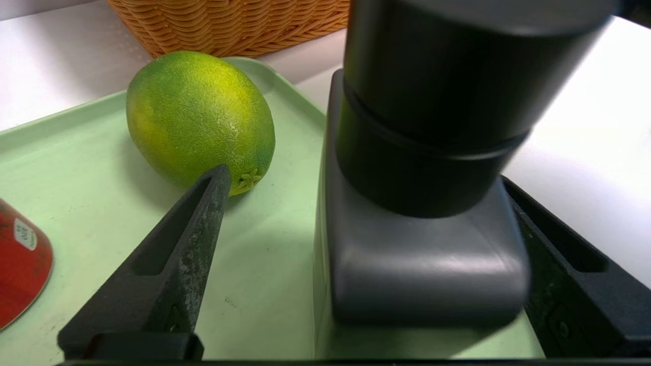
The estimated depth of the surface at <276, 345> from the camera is 0.136 metres.
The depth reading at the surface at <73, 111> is 0.195 metres.
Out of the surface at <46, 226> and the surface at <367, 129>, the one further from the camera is the surface at <46, 226>.
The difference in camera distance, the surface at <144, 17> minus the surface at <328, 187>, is 0.123 metres.
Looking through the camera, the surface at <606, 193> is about 0.204 metres away.
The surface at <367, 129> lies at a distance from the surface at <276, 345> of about 0.118 metres.
